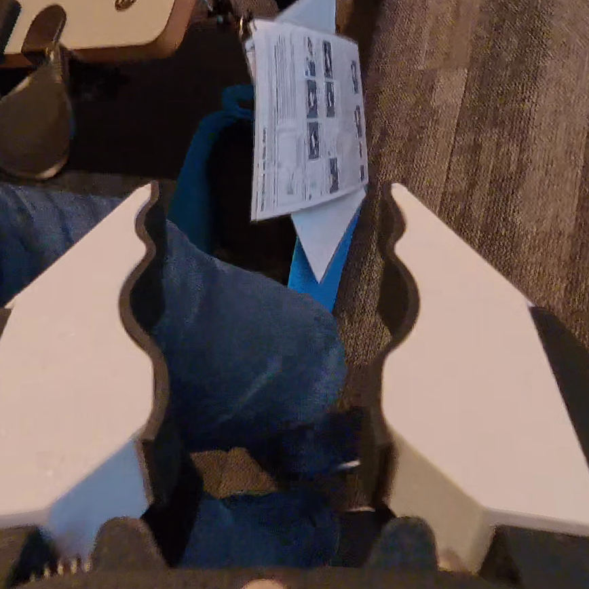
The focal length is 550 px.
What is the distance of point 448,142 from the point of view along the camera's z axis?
3.870 feet

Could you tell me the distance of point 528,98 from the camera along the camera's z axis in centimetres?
112.9

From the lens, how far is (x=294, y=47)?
79.1 centimetres

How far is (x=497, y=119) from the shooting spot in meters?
1.147

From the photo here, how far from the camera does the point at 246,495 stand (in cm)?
95.3

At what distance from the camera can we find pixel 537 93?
1.124m

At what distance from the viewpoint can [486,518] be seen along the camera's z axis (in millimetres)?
66

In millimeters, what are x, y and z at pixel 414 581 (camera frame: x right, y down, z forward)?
(11, 27, 56)

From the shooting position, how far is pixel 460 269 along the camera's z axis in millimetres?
102

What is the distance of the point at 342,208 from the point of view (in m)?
1.048
